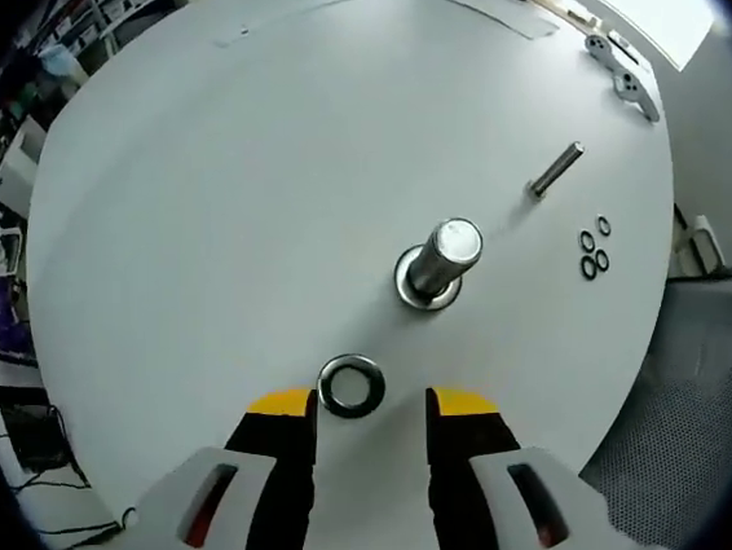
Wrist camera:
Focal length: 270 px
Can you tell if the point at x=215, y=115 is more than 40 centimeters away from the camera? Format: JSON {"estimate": false}
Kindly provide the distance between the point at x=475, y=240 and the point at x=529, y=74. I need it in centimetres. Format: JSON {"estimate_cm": 30.0}
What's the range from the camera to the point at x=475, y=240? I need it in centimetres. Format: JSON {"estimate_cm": 9.0}
